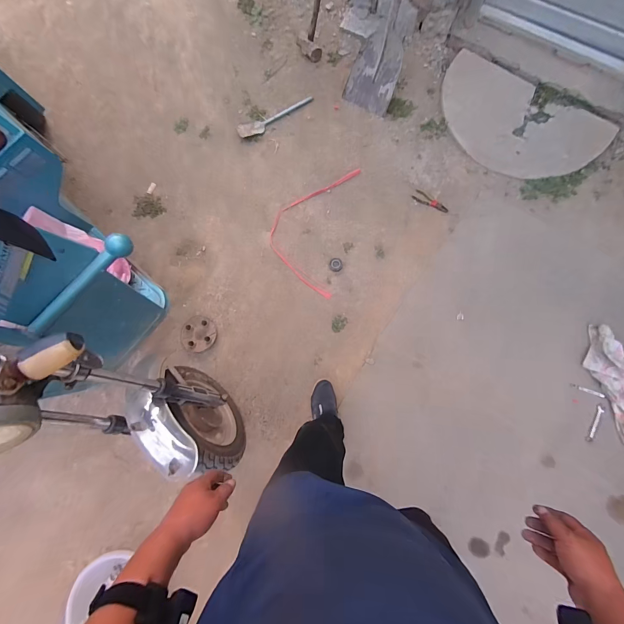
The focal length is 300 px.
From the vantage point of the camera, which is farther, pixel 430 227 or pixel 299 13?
pixel 299 13

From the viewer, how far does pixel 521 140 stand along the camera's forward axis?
1327 millimetres

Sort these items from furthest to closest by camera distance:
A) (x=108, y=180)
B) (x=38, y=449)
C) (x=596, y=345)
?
(x=108, y=180)
(x=38, y=449)
(x=596, y=345)

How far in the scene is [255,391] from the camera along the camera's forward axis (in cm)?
125.6

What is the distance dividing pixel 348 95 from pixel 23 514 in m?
2.32

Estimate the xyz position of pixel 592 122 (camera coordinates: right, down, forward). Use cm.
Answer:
(126.1, -85.2, 131.3)

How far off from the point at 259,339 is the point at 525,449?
1162 mm

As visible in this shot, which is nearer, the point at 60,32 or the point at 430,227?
the point at 430,227

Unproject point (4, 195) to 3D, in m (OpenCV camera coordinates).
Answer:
(-0.829, -0.315, 0.819)

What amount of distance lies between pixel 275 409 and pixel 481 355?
3.006 ft

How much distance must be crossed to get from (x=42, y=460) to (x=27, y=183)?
111.7 centimetres

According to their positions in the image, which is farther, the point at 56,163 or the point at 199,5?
the point at 199,5

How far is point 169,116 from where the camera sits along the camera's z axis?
4.770 feet

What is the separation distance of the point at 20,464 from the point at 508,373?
80.88 inches

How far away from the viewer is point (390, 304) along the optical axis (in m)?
1.26

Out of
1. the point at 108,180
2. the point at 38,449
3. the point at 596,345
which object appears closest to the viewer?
the point at 596,345

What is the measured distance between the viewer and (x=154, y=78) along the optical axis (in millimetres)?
1467

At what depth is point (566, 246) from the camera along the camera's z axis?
131.5cm

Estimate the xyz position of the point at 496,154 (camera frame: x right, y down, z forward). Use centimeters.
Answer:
(81.4, -69.6, 129.8)

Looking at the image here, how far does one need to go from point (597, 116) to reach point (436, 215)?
0.86 metres

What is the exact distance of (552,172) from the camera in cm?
133.3

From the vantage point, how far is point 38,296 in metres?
0.68

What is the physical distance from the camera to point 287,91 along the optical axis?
145.6 cm
